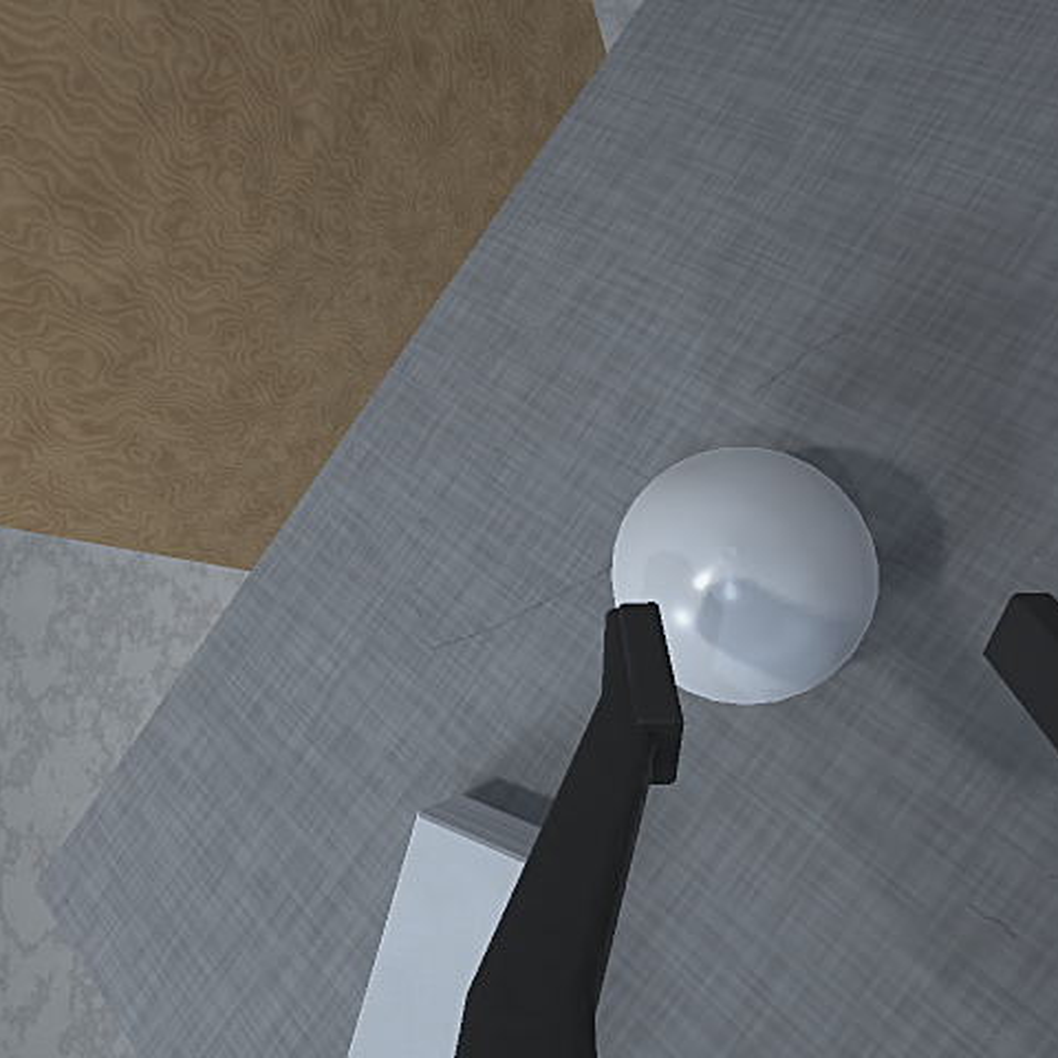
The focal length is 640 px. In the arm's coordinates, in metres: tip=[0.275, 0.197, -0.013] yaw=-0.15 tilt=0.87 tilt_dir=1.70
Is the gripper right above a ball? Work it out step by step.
Ball: pixel (748, 571)
Going straight down, the gripper lands at: (818, 633)
Gap right in the image ~ -0.013 m
Gap up in the image ~ 0.013 m
Image right, in the arm's axes = (cos(yaw), sin(yaw)) = (cos(-0.15), sin(-0.15)) = (0.989, -0.149)
Image up, in the arm's axes = (-sin(yaw), cos(yaw)) = (0.149, 0.989)
Move = gap right * image right + gap up * image up = -0.013 * (0.989, -0.149) + 0.013 * (0.149, 0.989) = (-0.011, 0.015) m
New position = tip + move = (0.275, 0.197) + (-0.011, 0.015) = (0.264, 0.212) m
Length of the move = sqrt((-0.011)**2 + 0.015**2) = 0.019 m
Lined up (within 0.02 m)? 0.019 < 0.02, so yes
